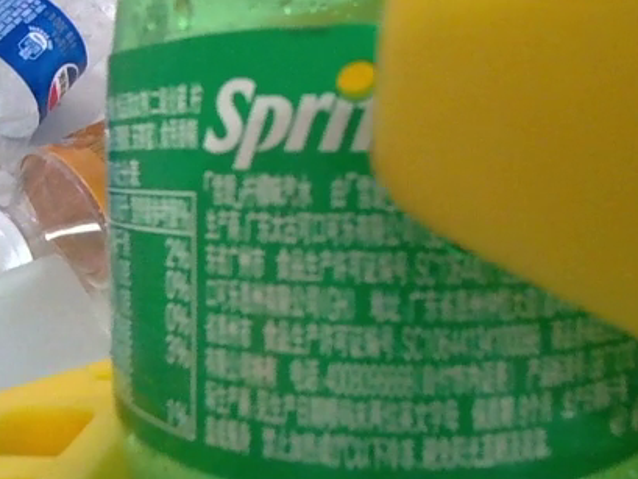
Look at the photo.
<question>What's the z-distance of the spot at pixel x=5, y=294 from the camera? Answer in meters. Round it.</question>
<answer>~0.21 m</answer>
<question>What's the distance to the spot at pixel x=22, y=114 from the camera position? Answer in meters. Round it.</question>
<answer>~0.27 m</answer>
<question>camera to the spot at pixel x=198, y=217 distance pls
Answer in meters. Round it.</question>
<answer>~0.06 m</answer>
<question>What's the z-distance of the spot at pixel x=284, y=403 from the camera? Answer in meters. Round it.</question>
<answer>~0.06 m</answer>
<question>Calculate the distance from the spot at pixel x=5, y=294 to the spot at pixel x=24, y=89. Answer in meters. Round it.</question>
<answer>~0.10 m</answer>
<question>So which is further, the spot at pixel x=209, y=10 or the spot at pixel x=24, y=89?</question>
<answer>The spot at pixel x=24, y=89</answer>
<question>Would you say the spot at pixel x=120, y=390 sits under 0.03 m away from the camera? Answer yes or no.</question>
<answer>No</answer>
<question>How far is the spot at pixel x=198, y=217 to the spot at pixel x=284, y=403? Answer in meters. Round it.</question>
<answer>~0.02 m</answer>
